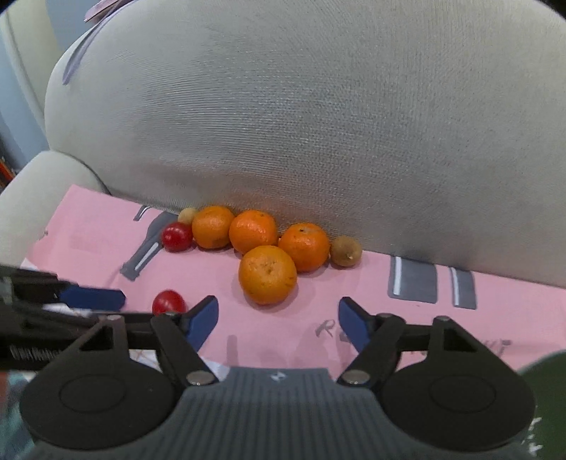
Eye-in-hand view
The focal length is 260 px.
Query: Does the surface at 180,282 lie farther from the camera than the surface at 391,296? Write 1 for yes and 0 for no.
Result: 1
Query: Does the surface at 237,46 lie farther from the camera than the surface at 79,273? Write 1 for yes and 0 for no.
Result: 0
Query: How much distance lies between the surface at 180,282 and the surface at 79,273, point to point? No need to be exact.
Result: About 14 centimetres
